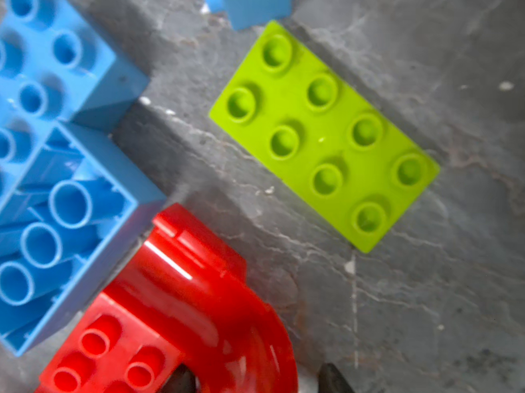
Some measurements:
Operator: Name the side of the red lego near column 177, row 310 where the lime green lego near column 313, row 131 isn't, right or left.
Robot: left
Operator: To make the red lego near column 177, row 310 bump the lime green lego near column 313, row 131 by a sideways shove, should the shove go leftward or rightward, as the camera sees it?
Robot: rightward
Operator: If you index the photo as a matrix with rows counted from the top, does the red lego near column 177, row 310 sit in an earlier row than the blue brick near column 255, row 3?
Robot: no
